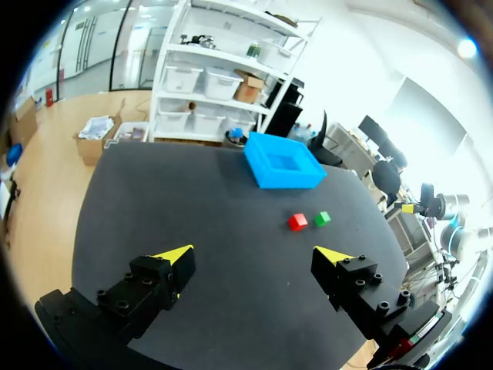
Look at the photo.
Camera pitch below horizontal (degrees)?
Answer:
approx. 42 degrees
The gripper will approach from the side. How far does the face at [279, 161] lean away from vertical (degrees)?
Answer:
approx. 86 degrees
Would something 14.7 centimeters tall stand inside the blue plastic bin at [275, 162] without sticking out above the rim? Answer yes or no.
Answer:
no
